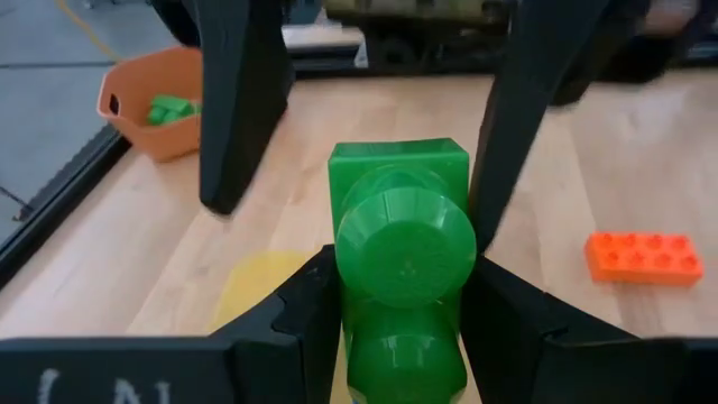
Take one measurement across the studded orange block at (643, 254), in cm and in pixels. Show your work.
Physical size ≈ 3.5 cm
Endpoints: (642, 282), (645, 234)
Size in the image = √((645 - 642)² + (282 - 234)²) = 48 px
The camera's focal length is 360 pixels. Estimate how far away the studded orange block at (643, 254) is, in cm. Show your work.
Depth = focal length × physical size / size in the image = 360 × 3.5 / 48 = 26.2 cm
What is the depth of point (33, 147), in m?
2.256
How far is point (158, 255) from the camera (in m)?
0.347
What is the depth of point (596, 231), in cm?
29.3
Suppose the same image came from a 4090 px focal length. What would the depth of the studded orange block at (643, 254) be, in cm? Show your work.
Depth = focal length × physical size / size in the image = 4090 × 3.5 / 48 = 298.2 cm
